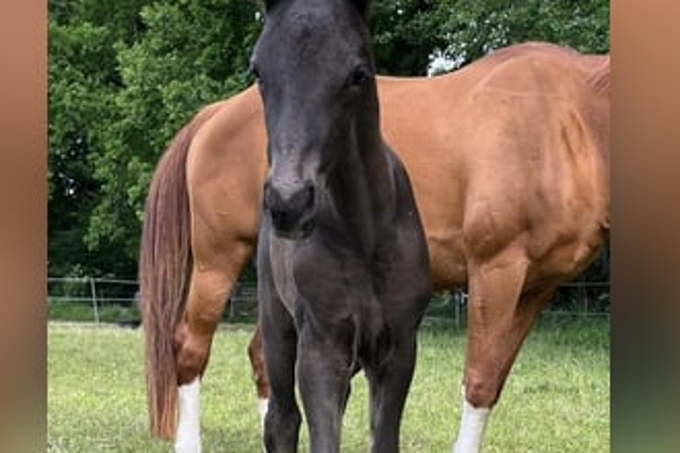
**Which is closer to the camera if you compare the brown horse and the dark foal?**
the dark foal

